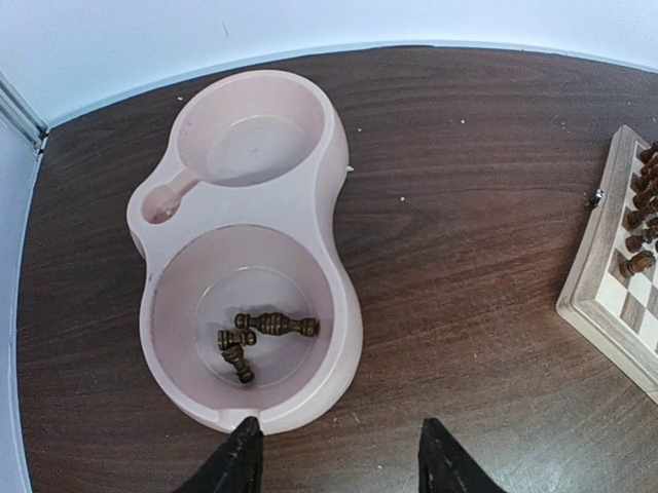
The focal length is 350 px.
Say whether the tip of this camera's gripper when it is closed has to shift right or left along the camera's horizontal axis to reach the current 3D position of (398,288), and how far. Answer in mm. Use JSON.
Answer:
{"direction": "right", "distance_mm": 45}

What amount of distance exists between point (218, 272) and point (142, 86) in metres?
0.29

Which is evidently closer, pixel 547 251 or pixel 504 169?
pixel 547 251

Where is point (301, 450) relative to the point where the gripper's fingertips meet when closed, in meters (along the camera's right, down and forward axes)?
(-0.027, 0.085, 0.126)

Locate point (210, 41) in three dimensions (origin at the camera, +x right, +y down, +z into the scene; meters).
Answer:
(-0.154, -0.258, 0.341)

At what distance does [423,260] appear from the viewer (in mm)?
272

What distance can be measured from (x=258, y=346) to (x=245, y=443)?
169 millimetres

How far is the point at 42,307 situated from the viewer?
0.813 ft

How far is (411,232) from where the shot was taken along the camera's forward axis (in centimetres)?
28.1

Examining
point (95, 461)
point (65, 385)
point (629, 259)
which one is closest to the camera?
point (95, 461)

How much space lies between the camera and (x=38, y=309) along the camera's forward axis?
247 mm

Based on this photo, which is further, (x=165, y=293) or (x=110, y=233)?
(x=110, y=233)

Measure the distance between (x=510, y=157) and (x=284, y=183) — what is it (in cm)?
23.2

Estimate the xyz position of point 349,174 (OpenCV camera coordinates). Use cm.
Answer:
(1.0, -7.3, 30.0)

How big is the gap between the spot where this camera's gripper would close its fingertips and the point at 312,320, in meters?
0.15

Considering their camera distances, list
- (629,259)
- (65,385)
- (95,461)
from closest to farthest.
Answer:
(95,461)
(65,385)
(629,259)

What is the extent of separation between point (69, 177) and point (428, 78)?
16.65 inches

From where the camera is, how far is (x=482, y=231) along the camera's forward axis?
282 mm

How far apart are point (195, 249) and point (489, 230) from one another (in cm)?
23.9

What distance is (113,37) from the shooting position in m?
0.29

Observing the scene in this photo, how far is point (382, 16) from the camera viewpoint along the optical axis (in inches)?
14.06

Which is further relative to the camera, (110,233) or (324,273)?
(110,233)

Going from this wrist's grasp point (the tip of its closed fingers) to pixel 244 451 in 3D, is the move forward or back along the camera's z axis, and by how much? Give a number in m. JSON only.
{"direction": "back", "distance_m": 0.018}

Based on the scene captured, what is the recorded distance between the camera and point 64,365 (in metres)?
0.23

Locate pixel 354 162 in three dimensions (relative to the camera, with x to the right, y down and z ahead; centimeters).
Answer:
(1.4, -8.5, 30.5)

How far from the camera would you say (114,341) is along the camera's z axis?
0.24m

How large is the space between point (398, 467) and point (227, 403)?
12.9 centimetres
